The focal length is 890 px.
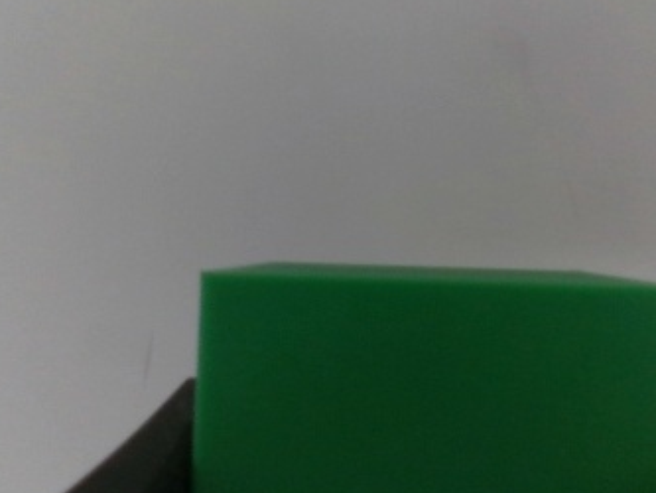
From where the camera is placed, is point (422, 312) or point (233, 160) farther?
point (233, 160)

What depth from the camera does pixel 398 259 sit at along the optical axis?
0.202 meters

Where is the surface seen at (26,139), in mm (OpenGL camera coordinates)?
(-69, 25, -207)

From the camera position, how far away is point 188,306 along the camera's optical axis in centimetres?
20.5

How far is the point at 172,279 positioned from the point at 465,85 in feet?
0.263

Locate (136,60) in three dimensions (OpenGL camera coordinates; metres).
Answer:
(-0.044, 0.043, -0.205)

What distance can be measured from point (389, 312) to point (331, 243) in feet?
0.354

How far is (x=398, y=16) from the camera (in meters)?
0.201

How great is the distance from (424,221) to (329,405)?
110 mm

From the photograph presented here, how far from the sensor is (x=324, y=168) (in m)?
0.203

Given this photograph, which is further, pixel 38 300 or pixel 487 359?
pixel 38 300

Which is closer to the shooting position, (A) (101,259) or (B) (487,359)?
(B) (487,359)

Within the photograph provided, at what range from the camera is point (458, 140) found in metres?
0.201

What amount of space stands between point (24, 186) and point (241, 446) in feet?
0.429

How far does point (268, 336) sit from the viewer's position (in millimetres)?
97

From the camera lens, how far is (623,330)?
0.315 feet

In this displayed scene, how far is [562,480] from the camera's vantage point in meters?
0.094

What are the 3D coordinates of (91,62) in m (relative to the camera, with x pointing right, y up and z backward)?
(-0.054, 0.042, -0.206)

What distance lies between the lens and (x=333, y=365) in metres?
0.096

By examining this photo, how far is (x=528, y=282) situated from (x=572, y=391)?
13 mm

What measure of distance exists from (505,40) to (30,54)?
0.356ft
